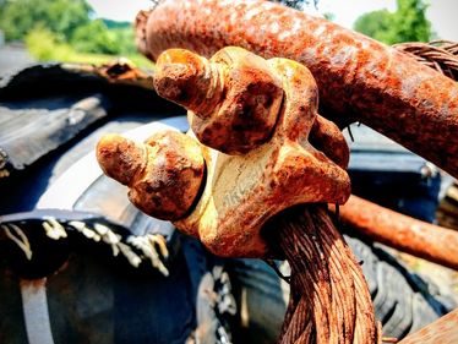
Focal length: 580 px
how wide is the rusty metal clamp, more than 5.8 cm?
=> yes
